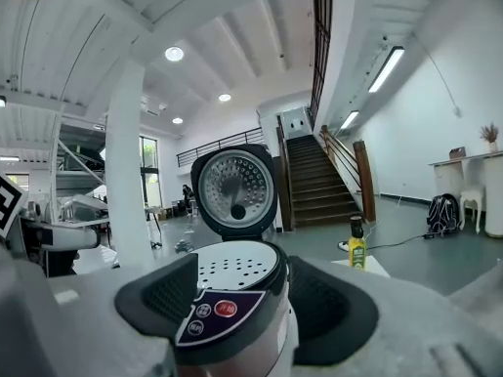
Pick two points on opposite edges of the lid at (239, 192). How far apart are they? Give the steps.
Real size ≈ 24.6 cm
Endpoints: (196, 199), (275, 187)
Size in the image = √((275 - 196)² + (199 - 187)²) = 80 px
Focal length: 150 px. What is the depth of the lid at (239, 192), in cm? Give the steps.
Distance = focal length · real size / size in the image = 150 · 24.6 / 80 = 46.1 cm
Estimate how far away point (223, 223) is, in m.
0.45
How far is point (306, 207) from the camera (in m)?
2.71
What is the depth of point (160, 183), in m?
6.64
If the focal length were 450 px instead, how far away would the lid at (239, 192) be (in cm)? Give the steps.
Distance = focal length · real size / size in the image = 450 · 24.6 / 80 = 138.4 cm
